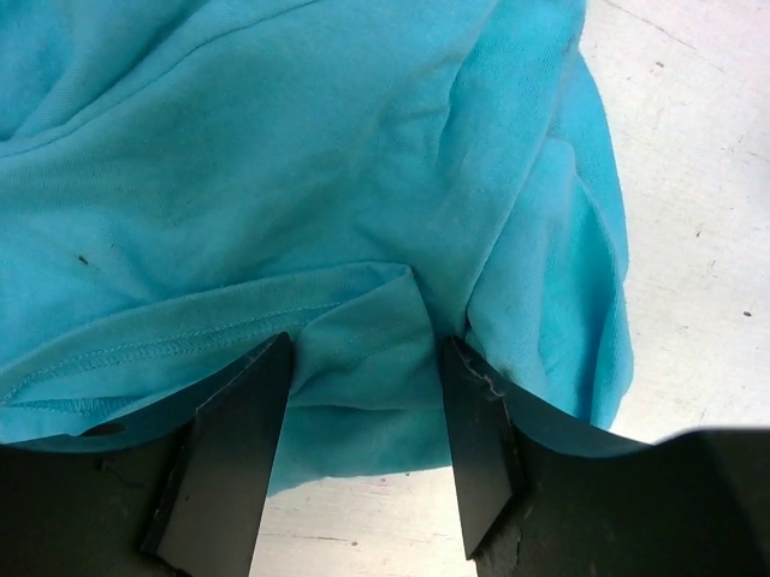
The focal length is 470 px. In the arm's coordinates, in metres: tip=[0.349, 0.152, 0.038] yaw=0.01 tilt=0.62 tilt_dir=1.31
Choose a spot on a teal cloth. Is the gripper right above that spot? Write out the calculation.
Teal cloth: at (367, 179)
Going straight down, the gripper lands at: (364, 345)
Gap right in the picture ≈ 0.003 m
Gap up in the picture ≈ 0.051 m
Picture right, in the arm's axes = (cos(yaw), sin(yaw)) = (cos(0.01), sin(0.01)) = (1.000, 0.010)
Picture up, in the arm's axes = (-sin(yaw), cos(yaw)) = (-0.010, 1.000)
Move = gap right × picture right + gap up × picture up = 0.003 × (1.000, 0.010) + 0.051 × (-0.010, 1.000) = (0.002, 0.051) m
New position = tip + move = (0.349, 0.152) + (0.002, 0.051) = (0.351, 0.203) m
Distance to move = √(0.002² + 0.051²) = 0.051 m
Lined up (within 0.02 m)? 0.051 ≥ 0.02, so no
